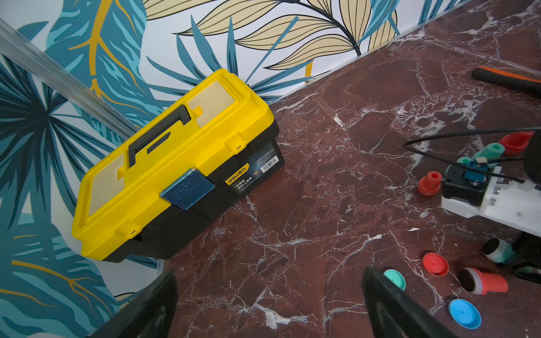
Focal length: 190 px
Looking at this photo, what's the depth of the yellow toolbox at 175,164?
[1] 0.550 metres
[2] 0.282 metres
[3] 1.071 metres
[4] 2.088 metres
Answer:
[2]
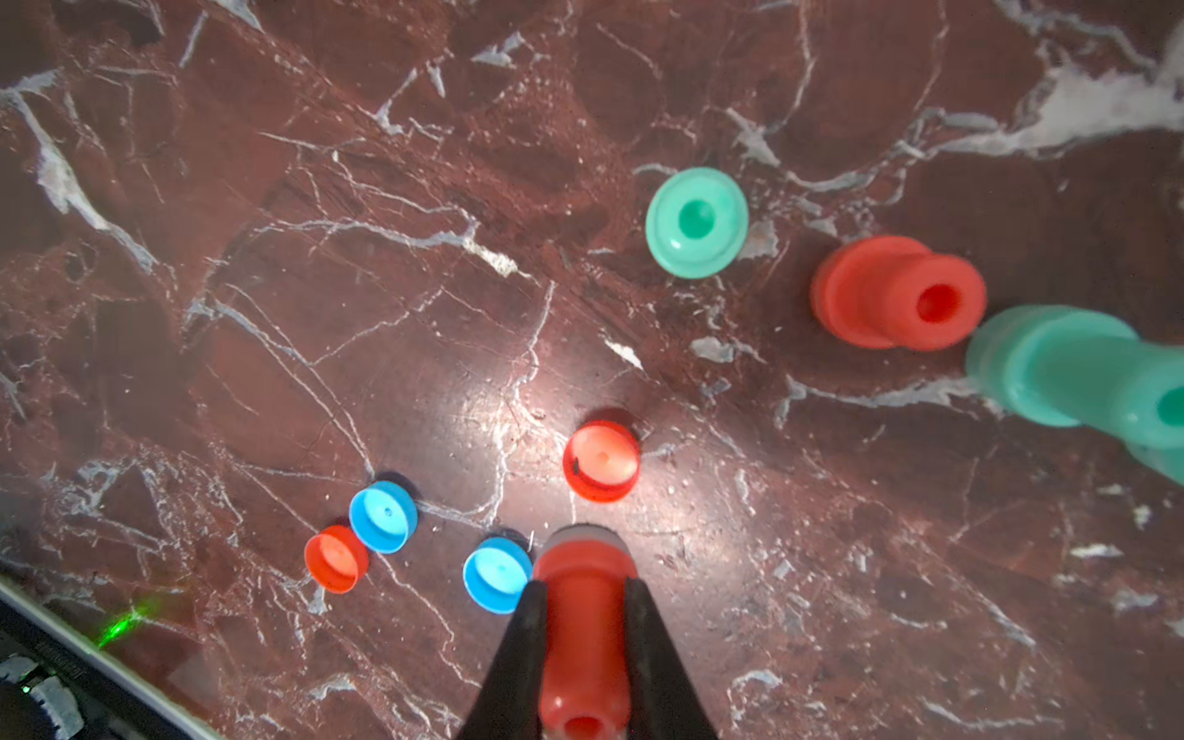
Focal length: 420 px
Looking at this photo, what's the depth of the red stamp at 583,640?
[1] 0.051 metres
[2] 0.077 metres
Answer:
[2]
